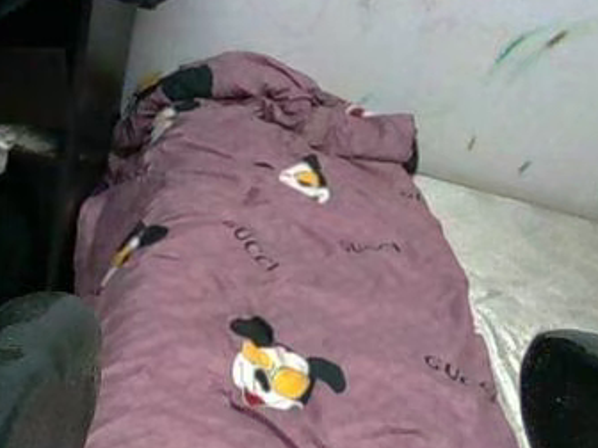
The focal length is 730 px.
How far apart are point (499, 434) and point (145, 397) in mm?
359

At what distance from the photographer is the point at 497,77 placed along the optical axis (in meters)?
1.364

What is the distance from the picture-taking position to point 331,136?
1.266 m

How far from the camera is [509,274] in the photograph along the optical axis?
111.9cm

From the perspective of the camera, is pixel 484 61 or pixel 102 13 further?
pixel 484 61

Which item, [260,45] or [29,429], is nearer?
[29,429]

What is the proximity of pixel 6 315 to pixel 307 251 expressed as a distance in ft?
2.772

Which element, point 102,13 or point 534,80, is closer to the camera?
point 102,13

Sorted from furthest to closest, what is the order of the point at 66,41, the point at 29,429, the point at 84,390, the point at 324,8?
the point at 324,8 > the point at 66,41 > the point at 84,390 > the point at 29,429

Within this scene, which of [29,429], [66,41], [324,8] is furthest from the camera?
[324,8]

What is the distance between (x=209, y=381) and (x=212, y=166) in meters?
0.449

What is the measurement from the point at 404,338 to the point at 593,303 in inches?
17.41

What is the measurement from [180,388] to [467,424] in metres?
0.288

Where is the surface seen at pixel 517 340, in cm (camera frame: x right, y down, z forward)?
(28.2, 15.2, 94.4)

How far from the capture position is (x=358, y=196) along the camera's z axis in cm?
110.9

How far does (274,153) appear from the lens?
113.2 cm

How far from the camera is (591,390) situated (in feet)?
0.275

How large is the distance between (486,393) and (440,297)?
0.549 ft

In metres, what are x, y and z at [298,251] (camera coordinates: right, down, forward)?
(-0.003, 0.036, 0.924)

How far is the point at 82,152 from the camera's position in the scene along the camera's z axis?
3.640 feet

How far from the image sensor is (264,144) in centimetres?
115.4

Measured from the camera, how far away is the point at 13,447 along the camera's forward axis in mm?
65

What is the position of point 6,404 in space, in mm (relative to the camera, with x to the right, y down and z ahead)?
(-28, 17, 66)
